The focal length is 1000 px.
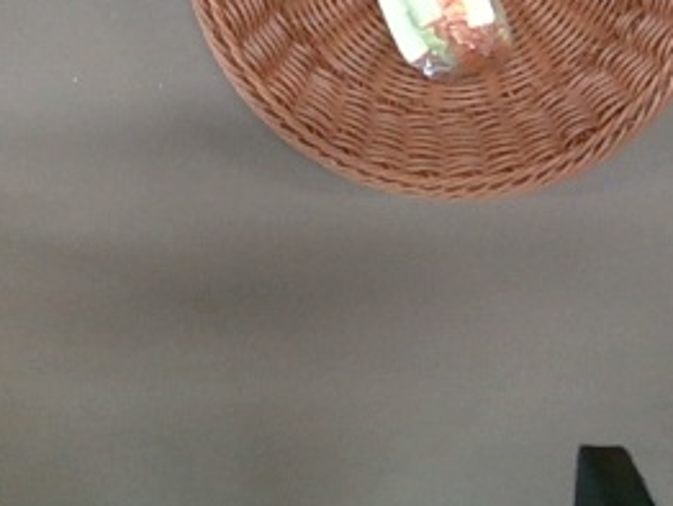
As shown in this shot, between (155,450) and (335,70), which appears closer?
(335,70)

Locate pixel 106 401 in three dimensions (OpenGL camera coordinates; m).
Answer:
(-0.154, -0.098, -0.690)

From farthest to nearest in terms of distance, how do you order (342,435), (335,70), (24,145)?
(342,435) → (24,145) → (335,70)

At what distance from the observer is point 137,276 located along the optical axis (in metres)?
0.655

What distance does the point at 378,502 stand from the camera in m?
0.699

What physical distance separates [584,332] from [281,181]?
0.708 feet

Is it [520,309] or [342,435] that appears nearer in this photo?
[520,309]

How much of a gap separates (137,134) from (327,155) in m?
0.137

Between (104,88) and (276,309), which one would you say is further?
(276,309)

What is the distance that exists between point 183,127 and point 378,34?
0.136 metres

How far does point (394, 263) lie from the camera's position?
2.085 feet

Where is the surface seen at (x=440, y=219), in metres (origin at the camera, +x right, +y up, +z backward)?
(0.065, 0.022, -0.623)

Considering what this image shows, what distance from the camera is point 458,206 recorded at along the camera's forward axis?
0.618m

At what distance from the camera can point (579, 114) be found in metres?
0.555

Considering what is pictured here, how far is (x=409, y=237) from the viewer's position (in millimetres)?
629

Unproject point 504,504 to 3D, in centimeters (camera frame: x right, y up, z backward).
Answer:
(11.4, -16.8, -69.1)

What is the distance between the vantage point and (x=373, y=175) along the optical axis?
55.5 centimetres

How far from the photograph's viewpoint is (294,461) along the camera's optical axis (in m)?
0.694

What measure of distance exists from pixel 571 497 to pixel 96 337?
33.4 cm

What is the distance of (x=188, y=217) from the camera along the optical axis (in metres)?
0.637

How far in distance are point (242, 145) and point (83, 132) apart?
0.330 feet

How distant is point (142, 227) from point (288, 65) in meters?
0.152

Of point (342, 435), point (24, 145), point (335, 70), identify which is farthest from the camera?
point (342, 435)
